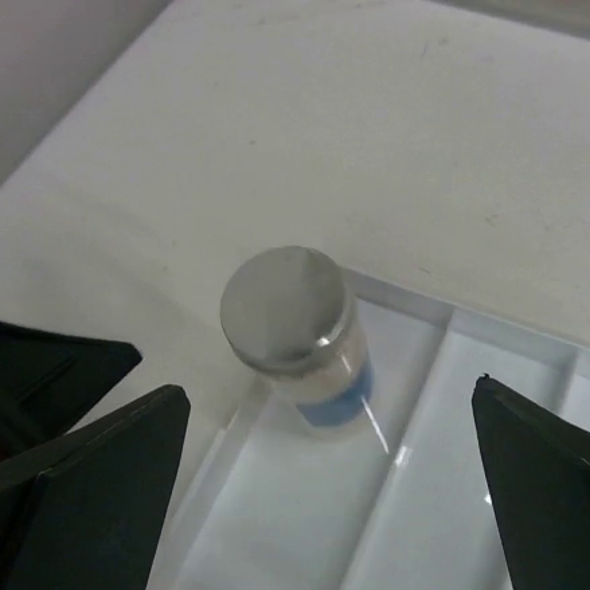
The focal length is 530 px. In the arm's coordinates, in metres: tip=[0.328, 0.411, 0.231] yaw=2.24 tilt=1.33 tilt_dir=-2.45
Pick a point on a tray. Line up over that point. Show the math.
Tray: pixel (354, 538)
Where the gripper would land: (383, 500)
Offset right in the image ~ -0.020 m
Offset up in the image ~ -0.022 m
Image right, in the arm's axes = (cos(yaw), sin(yaw)) = (cos(2.24), sin(2.24)) = (-0.620, 0.784)
Image up, in the arm's axes = (-sin(yaw), cos(yaw)) = (-0.784, -0.620)
Move = offset right * image right + offset up * image up = -0.020 * (-0.620, 0.784) + (-0.022) * (-0.784, -0.620) = (0.030, -0.002) m
Goal = tip + move = (0.328, 0.411) + (0.030, -0.002) = (0.358, 0.409) m
Distance to move = sqrt(0.030**2 + (-0.002)**2) = 0.030 m
Already lined up (within 0.02 m)? 0.030 >= 0.02, so no
